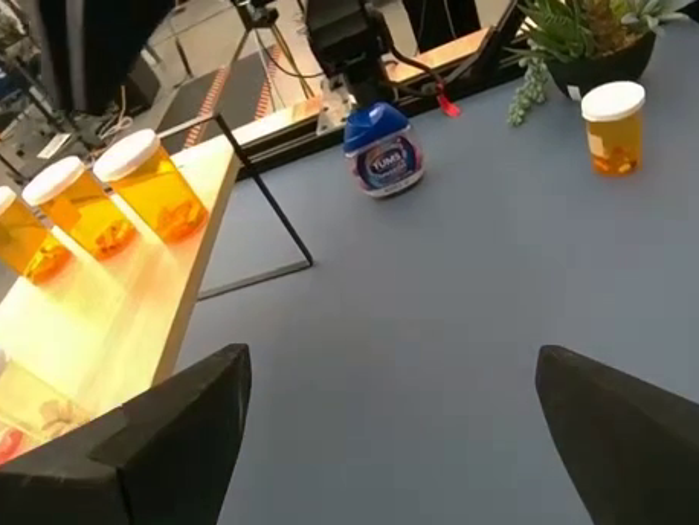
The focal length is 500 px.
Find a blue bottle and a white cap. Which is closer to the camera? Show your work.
Blue bottle: pixel (382, 150), depth: about 49.3 cm
White cap: pixel (612, 101), depth: about 39.0 cm
Compare the depths: 39.0 < 49.3
Closer: white cap
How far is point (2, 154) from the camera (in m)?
3.770
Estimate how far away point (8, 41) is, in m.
3.297
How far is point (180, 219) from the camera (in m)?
0.345
